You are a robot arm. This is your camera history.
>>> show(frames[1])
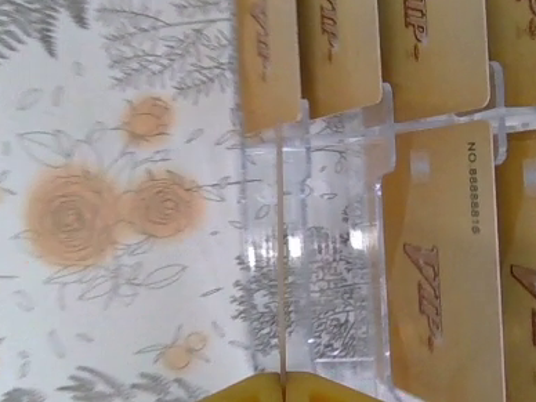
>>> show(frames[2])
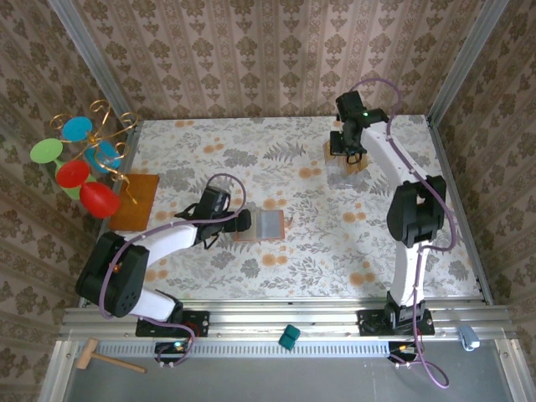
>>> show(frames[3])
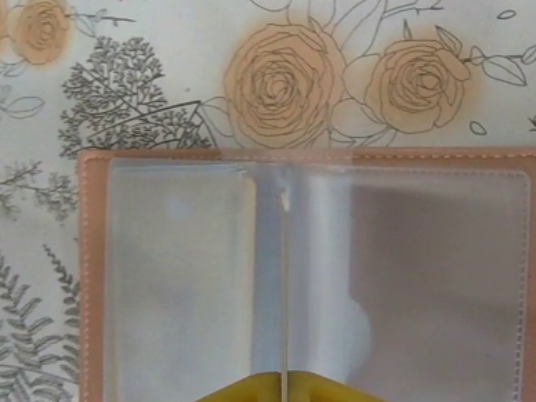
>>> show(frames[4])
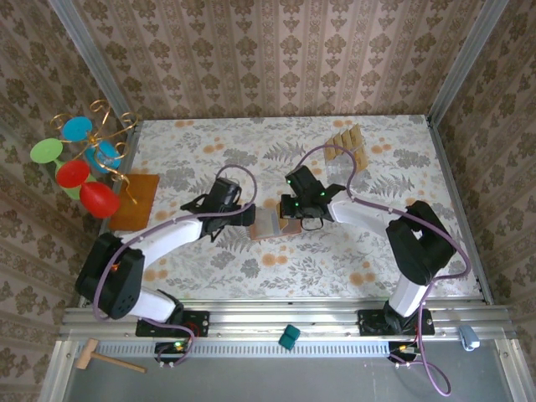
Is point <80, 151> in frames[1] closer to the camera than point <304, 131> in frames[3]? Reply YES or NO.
NO
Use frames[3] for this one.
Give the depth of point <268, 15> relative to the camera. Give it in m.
0.167 m
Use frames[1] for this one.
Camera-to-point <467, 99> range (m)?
0.146 m
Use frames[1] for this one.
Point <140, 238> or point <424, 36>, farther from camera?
Point <140, 238>
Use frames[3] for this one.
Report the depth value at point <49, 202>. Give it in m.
0.209 m
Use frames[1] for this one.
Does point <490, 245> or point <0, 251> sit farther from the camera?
Point <0, 251>
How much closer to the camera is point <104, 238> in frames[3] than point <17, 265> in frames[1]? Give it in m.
0.053 m
